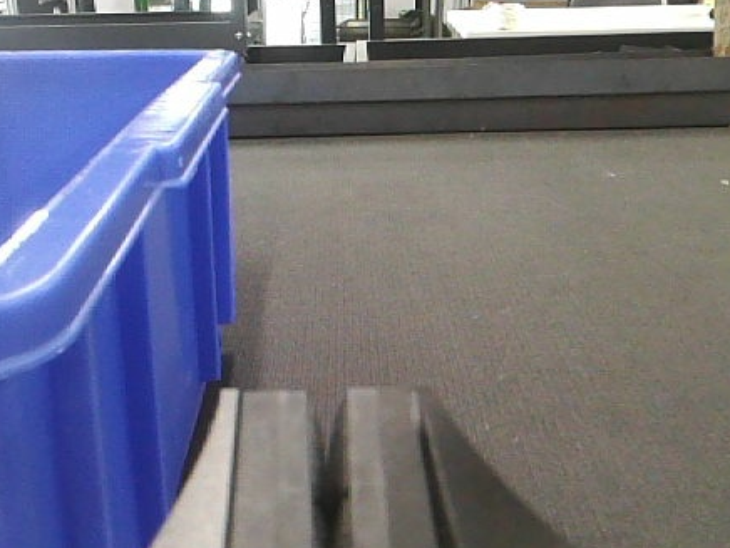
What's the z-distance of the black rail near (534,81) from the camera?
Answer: 37.8 inches
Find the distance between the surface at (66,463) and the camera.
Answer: 8.1 inches
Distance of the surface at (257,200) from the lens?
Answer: 30.0 inches
